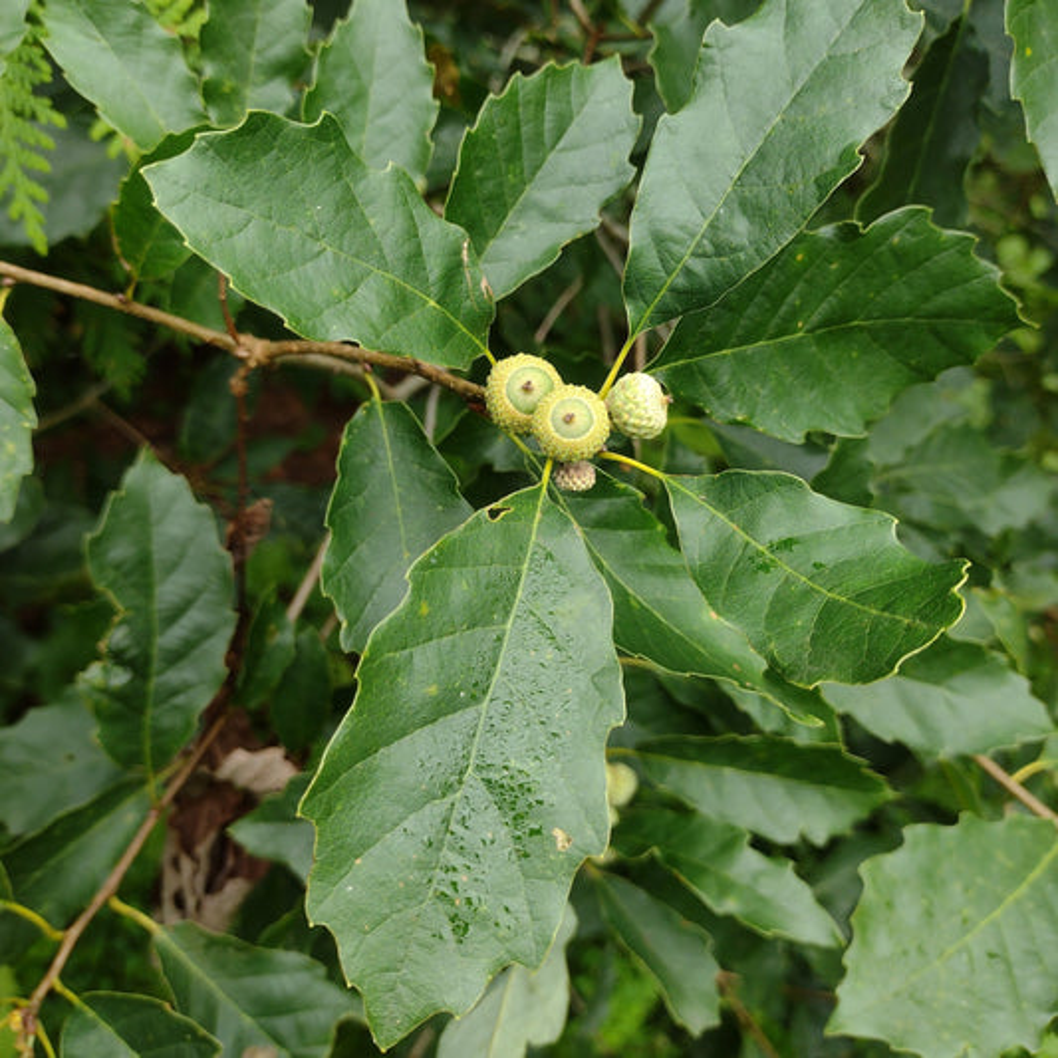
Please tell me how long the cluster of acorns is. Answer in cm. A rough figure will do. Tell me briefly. 3 cm, roughly.
